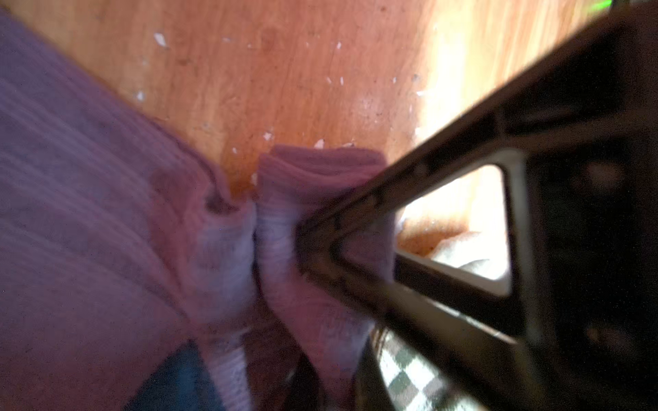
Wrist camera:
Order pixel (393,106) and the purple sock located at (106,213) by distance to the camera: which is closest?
purple sock located at (106,213)
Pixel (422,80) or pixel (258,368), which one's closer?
pixel (258,368)
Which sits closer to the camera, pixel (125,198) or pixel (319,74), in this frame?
pixel (125,198)
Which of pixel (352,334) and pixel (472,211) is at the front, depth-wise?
pixel (352,334)
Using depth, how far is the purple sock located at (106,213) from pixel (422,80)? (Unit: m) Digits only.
0.136
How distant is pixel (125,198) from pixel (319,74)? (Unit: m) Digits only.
0.077
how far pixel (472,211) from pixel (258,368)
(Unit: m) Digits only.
0.143
